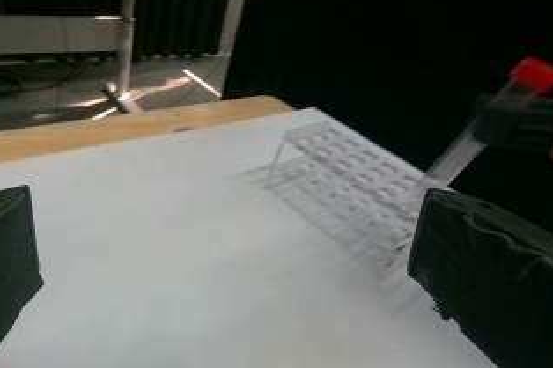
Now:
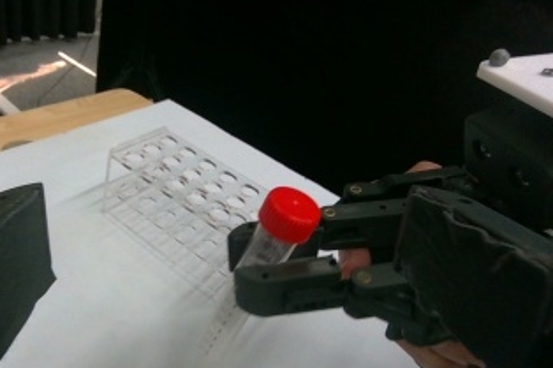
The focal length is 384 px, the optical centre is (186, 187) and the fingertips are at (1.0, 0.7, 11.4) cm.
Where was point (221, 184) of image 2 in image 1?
[383, 172]
